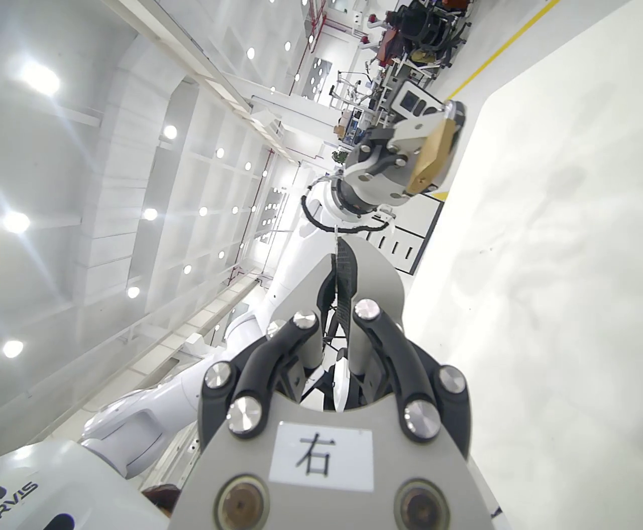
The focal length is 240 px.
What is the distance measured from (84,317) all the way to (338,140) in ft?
16.376

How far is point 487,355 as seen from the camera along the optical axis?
31.1 cm

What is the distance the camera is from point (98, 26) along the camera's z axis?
209.6 centimetres

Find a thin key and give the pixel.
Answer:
(336,235)

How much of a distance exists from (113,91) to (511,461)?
3994 mm

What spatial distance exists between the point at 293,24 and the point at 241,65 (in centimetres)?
182.6

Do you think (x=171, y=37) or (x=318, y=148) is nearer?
(x=171, y=37)

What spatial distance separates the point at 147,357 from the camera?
4.038 metres

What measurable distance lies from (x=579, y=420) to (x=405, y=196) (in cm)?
24.6

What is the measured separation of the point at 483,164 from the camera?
1.533ft

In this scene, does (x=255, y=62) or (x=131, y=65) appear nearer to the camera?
(x=131, y=65)

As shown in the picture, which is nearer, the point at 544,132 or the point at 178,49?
the point at 544,132

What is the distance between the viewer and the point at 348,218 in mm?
300

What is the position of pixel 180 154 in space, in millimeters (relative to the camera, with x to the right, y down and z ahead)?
(-2271, -1469, 3640)

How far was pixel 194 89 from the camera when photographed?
346.6cm

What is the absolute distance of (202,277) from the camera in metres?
5.304

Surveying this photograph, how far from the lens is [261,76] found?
15.041ft

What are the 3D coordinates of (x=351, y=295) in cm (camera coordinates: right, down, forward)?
(1.1, 1.9, 9.9)

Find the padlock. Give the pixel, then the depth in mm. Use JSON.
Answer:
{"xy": [433, 150], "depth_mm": 157}
